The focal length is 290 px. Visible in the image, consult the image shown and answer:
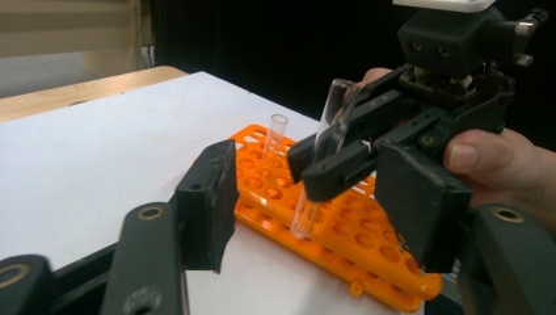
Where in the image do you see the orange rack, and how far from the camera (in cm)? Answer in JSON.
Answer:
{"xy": [367, 236], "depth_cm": 25.2}

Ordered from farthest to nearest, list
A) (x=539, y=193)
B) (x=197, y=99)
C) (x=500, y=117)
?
(x=197, y=99)
(x=539, y=193)
(x=500, y=117)

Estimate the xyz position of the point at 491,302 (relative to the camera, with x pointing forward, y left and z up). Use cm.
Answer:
(6.1, -4.6, -3.2)

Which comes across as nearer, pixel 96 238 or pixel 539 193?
pixel 539 193

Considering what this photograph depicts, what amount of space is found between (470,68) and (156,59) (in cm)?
152.1

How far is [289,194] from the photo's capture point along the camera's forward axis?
0.896 ft

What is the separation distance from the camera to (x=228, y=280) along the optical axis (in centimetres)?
24.1

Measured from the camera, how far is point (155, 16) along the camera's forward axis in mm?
1329

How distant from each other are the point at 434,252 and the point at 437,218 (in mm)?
10

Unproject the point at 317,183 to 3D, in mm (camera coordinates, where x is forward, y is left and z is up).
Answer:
(147, -21, -13)

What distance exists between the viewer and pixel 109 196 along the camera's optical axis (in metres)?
0.285

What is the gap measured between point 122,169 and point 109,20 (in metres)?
1.594

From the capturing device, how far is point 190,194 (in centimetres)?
7.1

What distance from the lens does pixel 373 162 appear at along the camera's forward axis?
15.8 cm

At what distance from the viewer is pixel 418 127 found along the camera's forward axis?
155 millimetres

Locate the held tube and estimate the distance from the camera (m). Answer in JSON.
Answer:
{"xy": [331, 131], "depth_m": 0.151}

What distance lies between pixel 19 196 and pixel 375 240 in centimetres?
32.7

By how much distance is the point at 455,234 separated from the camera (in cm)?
7.4

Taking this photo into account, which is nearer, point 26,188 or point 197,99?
point 26,188
